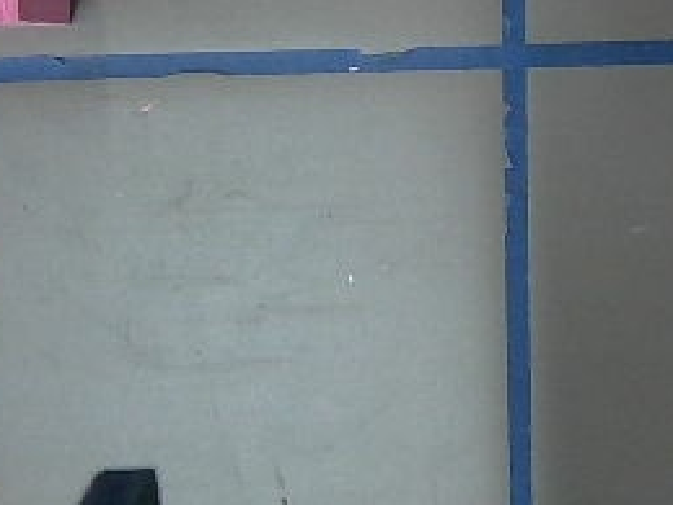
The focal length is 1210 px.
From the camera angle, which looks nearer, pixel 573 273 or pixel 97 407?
pixel 573 273

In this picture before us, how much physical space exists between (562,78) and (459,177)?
0.06 m

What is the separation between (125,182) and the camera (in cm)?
52.1

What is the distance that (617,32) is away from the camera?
19.13 inches

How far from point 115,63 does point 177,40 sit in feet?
0.09

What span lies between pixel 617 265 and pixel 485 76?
0.319ft

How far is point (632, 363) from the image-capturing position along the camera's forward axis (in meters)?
0.51

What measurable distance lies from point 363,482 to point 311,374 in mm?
53

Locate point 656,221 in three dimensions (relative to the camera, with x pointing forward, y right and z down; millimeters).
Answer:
(498, 134, -13)

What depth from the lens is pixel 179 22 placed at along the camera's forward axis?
50.5 centimetres

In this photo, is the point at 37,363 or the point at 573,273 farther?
the point at 37,363

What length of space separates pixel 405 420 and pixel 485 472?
1.64 inches

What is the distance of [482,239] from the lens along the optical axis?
20.00 inches

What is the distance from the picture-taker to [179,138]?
51.4 cm

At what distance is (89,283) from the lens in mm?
530

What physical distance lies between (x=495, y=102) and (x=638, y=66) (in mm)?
60

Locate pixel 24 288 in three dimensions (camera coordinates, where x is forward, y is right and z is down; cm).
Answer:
(53.4, -13.3, 1.5)

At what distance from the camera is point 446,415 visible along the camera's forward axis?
1.720ft

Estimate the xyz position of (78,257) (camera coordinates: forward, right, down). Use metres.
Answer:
(0.529, -0.109, 0.002)

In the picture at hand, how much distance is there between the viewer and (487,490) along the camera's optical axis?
1.733ft
